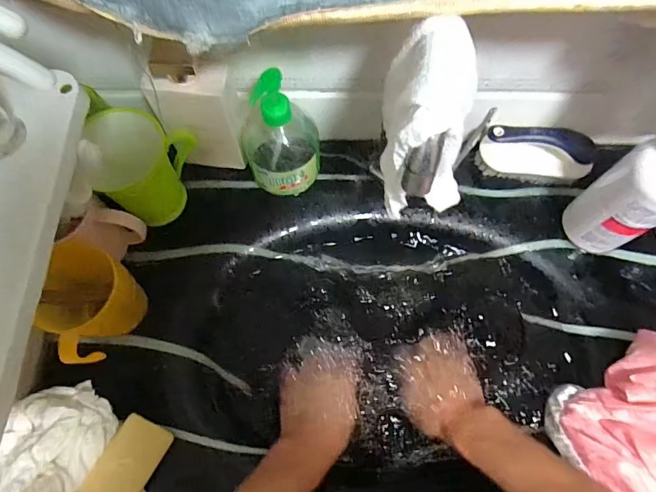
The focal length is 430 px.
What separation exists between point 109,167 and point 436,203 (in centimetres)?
34.5

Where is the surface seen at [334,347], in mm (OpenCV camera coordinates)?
(7, 118, 503)

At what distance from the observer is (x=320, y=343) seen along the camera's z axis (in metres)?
0.504

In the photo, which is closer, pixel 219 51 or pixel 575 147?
pixel 219 51

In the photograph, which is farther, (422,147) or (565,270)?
(565,270)

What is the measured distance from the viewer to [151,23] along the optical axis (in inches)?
12.45

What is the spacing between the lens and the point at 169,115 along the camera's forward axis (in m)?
0.484

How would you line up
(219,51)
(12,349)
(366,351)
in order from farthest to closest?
(366,351) > (219,51) > (12,349)

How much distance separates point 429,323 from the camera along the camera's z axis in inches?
20.36

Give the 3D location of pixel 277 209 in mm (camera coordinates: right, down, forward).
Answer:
(-62, -45, 540)

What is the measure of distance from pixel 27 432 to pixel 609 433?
22.92 inches

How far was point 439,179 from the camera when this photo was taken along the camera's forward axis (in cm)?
36.3

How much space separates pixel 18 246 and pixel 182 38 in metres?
0.179

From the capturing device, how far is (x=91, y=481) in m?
0.405

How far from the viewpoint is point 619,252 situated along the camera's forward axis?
0.535m

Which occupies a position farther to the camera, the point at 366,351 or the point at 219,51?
the point at 366,351

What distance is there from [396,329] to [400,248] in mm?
104

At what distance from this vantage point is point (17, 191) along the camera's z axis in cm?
29.9

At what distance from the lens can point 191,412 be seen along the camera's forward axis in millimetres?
484

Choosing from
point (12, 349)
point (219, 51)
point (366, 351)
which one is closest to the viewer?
point (12, 349)

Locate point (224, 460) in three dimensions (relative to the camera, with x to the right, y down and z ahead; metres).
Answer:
(-0.110, 0.227, 0.455)

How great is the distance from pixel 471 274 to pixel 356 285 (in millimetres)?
142

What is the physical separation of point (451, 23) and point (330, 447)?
0.389 meters
